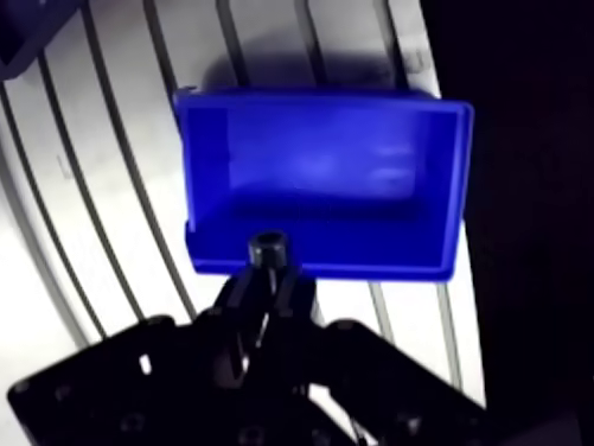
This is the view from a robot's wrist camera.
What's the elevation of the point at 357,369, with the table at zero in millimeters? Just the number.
212
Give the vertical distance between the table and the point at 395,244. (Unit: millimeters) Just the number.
44
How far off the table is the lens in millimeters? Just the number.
302
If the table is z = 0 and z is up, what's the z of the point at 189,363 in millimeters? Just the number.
219
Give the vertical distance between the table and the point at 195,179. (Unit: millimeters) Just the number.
31
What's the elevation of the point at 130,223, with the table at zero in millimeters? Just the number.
0
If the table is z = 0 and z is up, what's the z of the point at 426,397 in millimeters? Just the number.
227
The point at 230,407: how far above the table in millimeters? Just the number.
234
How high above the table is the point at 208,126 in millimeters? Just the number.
20
